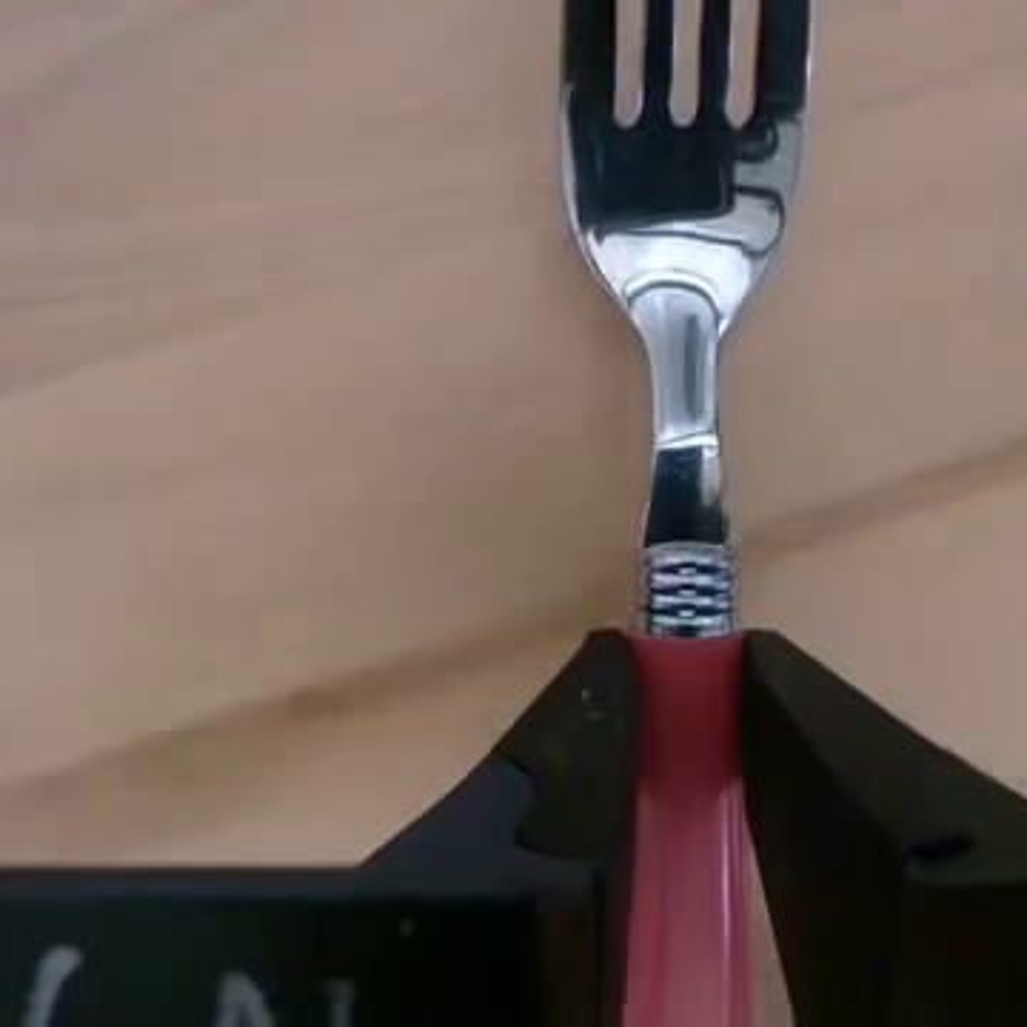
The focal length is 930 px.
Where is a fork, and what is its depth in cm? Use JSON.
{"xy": [680, 189], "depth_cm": 11.5}
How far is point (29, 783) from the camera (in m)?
0.13
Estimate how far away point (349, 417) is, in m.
0.13
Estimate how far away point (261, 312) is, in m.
0.12
